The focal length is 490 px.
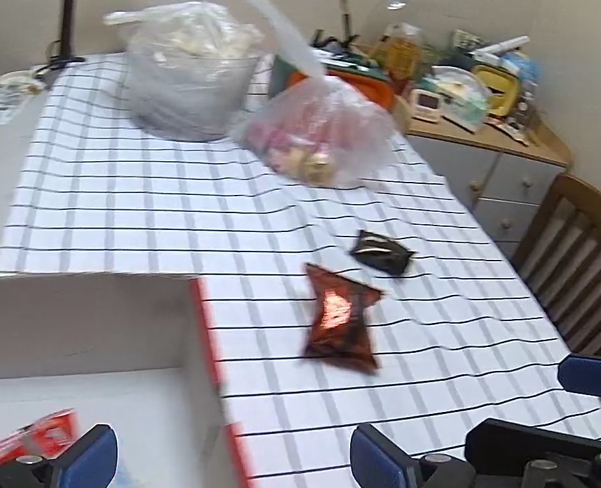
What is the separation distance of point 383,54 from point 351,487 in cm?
93.5

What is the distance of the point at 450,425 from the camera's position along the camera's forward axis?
433 mm

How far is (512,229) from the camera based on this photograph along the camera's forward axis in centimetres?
128.0

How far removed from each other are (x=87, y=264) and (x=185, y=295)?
18.3 centimetres

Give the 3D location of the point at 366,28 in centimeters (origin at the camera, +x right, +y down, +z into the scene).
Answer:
(17.3, -52.9, 110.4)

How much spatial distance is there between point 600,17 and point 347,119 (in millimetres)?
964

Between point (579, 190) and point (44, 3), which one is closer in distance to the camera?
point (44, 3)

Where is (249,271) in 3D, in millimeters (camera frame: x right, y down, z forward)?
(-55, 30, 529)

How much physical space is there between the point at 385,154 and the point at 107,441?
25.53 inches

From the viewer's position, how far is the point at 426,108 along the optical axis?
1.016 metres

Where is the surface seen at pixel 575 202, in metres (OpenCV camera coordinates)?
(0.738, -0.135, 1.154)

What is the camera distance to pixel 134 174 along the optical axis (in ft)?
2.051

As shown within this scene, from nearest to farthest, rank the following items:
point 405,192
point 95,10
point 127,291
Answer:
point 127,291
point 405,192
point 95,10

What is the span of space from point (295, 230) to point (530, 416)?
35.7 cm

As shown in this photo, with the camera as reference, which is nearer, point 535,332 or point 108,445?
point 108,445

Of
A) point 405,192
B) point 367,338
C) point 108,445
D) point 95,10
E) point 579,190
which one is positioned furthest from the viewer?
point 579,190

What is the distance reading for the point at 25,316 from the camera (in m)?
0.310

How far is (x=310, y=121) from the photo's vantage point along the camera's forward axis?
68.1cm

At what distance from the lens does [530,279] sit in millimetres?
1306

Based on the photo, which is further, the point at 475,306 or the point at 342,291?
the point at 475,306

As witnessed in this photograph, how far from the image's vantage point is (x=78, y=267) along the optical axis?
18.26 inches

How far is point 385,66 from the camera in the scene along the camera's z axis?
1.033m

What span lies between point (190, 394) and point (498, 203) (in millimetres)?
1049
